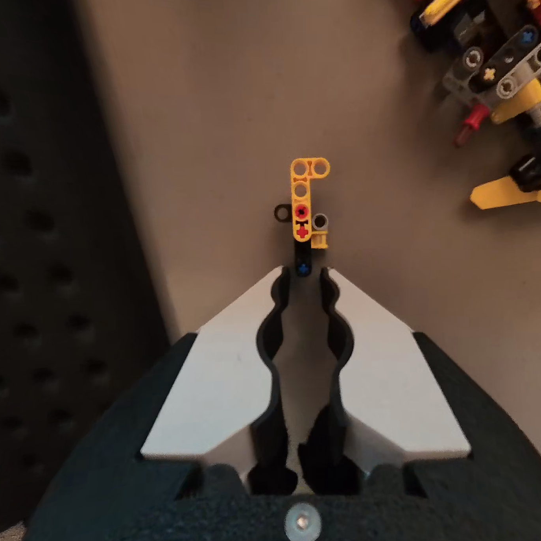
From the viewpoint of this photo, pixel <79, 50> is 146 mm away.
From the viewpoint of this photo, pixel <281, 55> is 144 mm away.
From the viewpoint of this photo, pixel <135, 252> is 155 mm away.
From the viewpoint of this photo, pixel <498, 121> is 130 mm away.
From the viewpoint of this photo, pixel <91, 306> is 149 mm away.
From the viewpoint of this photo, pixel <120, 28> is 149 mm away.
